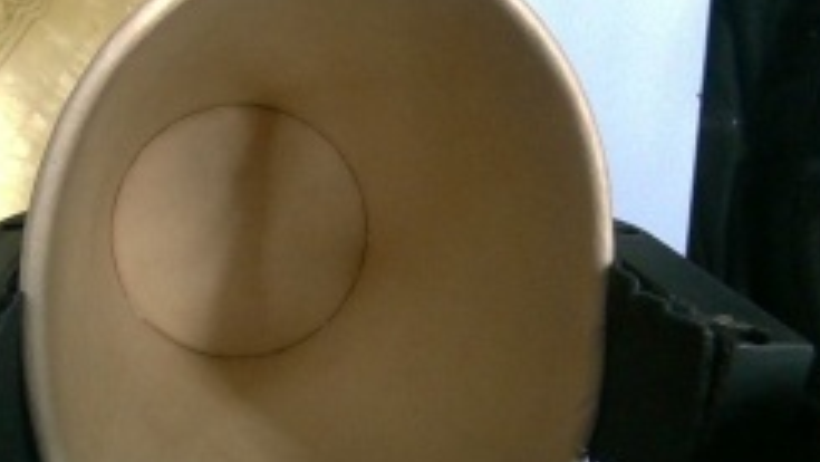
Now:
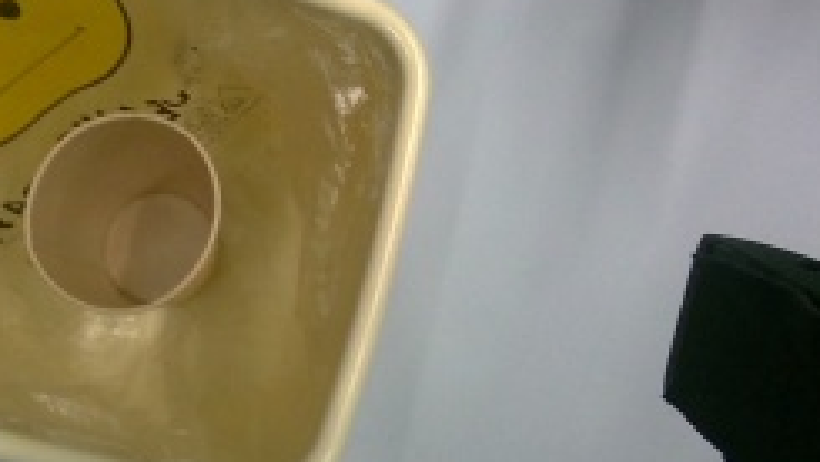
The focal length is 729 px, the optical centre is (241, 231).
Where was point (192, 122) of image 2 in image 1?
[7, 0]
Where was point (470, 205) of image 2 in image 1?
hidden
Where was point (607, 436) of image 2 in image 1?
hidden
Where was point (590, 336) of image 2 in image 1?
hidden
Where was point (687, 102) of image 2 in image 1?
out of view
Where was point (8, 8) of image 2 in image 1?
out of view
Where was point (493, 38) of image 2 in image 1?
out of view
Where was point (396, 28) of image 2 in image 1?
out of view
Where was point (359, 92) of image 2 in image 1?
out of view
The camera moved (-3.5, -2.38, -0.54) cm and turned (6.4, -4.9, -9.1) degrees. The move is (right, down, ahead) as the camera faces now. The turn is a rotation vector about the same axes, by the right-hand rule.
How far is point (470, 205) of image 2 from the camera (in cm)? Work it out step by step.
In image 1: hidden, so can't triangulate
Estimated depth ≈ 36.2 cm
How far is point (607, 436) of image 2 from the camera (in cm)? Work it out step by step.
In image 1: hidden, so can't triangulate
Estimated depth ≈ 35.3 cm
